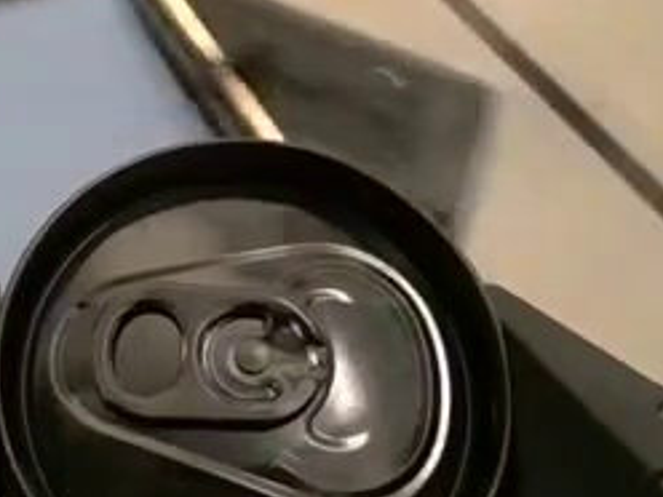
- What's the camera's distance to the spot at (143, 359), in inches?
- ~4 in.
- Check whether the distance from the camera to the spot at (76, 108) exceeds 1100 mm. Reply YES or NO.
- NO.
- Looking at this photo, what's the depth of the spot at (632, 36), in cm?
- ~237 cm.
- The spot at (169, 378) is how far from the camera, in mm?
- ~94 mm.
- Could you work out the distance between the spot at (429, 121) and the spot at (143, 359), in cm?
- ~101 cm.
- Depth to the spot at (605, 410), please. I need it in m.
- ~0.08 m.
